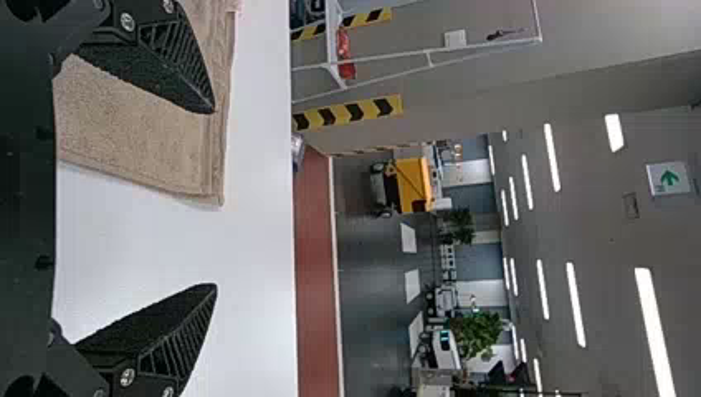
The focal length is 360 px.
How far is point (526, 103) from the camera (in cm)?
227.3
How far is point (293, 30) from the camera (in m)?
2.491
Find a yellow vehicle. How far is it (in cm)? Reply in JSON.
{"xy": [400, 177], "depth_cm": 472.9}
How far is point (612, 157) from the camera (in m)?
3.795
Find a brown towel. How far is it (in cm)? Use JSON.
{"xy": [129, 136], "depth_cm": 30.8}
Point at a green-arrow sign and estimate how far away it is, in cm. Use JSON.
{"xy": [670, 177], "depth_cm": 251.2}
